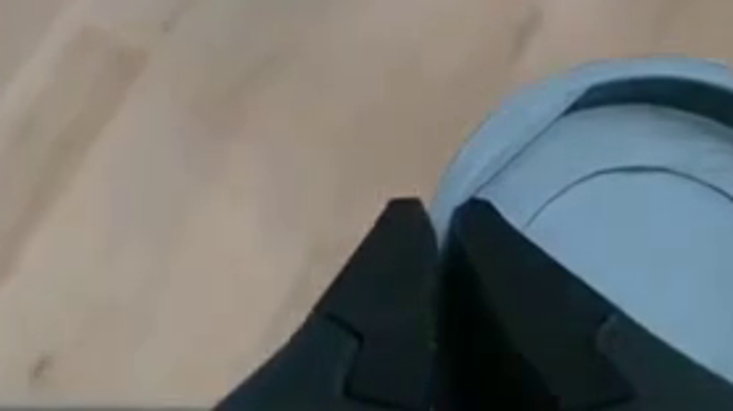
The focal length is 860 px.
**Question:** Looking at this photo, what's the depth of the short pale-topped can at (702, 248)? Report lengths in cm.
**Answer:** 12.0 cm

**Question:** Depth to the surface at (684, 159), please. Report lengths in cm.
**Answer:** 12.3 cm

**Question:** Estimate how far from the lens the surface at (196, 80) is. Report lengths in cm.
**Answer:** 33.6 cm

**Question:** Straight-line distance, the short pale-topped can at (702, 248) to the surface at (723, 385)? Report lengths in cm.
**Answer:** 6.0 cm

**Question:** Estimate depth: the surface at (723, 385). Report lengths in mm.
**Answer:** 64 mm

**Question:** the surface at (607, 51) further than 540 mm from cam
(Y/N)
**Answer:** N

